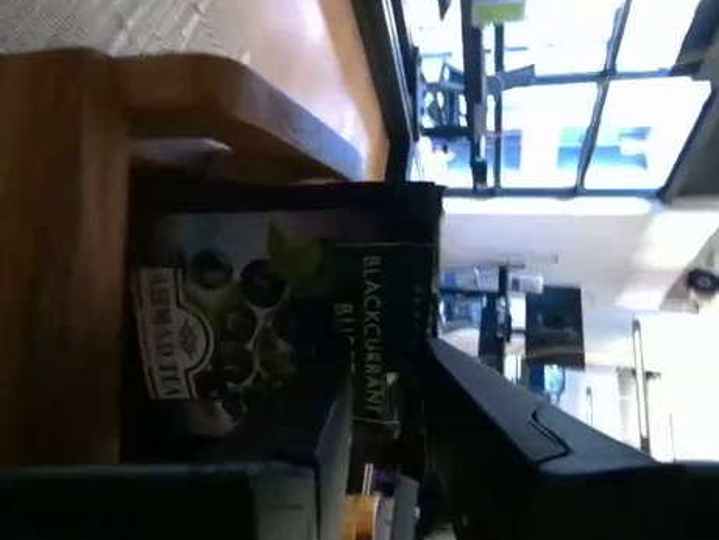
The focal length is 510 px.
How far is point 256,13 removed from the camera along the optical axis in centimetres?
20.2

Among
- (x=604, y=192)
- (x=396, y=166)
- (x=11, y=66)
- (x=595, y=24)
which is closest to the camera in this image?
(x=11, y=66)

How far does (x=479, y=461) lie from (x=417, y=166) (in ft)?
1.393

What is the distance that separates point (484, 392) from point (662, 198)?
16.756ft

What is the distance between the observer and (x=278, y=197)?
113 millimetres

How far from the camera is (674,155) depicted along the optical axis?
4209 mm

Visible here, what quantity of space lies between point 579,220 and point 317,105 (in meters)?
4.936

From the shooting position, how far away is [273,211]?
0.113m

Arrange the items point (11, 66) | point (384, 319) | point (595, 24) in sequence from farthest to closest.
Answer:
point (595, 24) > point (384, 319) > point (11, 66)

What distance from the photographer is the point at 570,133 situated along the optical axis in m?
4.405

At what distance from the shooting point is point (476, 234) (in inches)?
210.21

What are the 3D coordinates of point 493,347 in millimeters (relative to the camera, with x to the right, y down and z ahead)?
(879, 508, 3355)

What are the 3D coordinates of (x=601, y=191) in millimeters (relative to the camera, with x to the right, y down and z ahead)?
(2207, -720, 4683)

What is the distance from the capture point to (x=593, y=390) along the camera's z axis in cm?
425.7

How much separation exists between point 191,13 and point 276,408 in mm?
140

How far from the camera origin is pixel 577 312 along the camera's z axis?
10.213ft

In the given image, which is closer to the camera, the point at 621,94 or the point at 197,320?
the point at 197,320

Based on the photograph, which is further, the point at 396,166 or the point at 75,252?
the point at 396,166

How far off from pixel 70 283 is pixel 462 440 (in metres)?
0.068

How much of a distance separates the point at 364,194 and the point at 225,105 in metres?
0.039

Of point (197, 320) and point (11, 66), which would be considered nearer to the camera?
point (11, 66)

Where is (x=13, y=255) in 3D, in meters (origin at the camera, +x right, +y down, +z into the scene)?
(-0.056, -0.002, 0.079)

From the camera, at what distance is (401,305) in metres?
0.106
